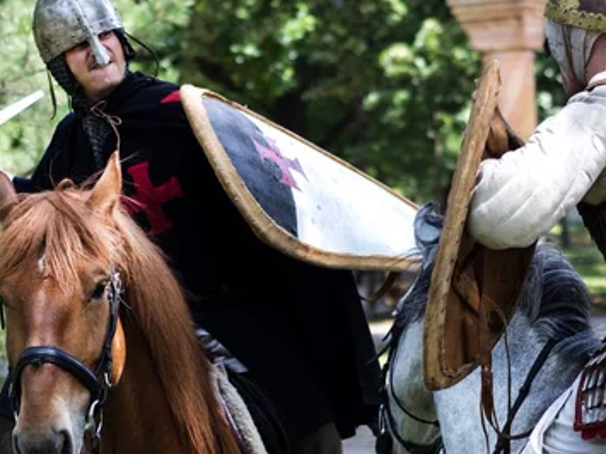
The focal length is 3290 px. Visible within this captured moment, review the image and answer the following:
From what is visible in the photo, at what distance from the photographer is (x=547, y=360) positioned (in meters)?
7.46

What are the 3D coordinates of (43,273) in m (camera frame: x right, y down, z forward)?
(-0.58, 0.10, 7.35)

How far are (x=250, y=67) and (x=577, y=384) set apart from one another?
29.4 meters

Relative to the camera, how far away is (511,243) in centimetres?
664

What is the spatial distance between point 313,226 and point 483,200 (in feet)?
10.3

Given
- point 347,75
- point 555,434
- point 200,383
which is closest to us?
point 555,434

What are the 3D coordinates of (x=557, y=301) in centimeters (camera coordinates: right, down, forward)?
(59, 17, 760)

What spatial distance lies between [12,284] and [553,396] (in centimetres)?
124

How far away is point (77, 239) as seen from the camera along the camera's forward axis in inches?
296

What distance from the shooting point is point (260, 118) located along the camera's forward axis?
405 inches

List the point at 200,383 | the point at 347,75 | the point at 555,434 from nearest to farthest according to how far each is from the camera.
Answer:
the point at 555,434 → the point at 200,383 → the point at 347,75

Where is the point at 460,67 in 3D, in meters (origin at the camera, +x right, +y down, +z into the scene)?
(1.81, -1.84, 38.04)

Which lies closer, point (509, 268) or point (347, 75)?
point (509, 268)

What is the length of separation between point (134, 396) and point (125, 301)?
1.23 ft

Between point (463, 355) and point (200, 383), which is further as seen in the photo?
point (200, 383)

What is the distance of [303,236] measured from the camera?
9.49m

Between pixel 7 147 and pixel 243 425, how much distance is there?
33.9 feet

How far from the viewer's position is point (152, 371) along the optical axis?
8373 millimetres

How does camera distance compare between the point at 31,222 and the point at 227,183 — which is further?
the point at 227,183

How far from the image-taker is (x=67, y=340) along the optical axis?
24.0ft

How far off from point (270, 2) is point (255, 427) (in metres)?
26.8

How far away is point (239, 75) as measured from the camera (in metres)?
36.1

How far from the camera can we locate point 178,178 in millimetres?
9403
